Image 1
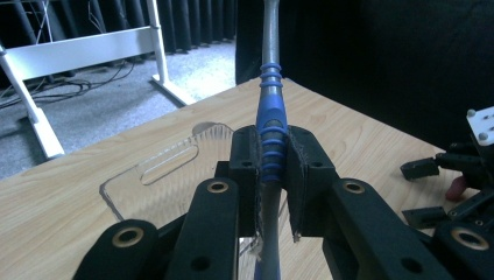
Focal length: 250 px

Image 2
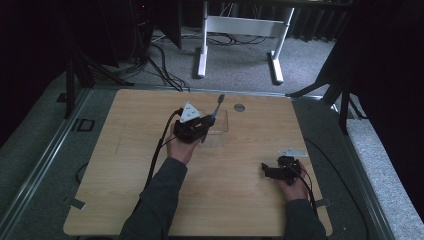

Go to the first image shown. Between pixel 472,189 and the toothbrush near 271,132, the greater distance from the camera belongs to pixel 472,189.
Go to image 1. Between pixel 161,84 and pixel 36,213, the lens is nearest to pixel 36,213.
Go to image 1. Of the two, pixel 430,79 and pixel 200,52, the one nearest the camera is pixel 430,79.
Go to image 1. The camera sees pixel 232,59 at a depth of 2196 millimeters.
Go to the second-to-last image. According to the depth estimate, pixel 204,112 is 456 millimeters from the camera.
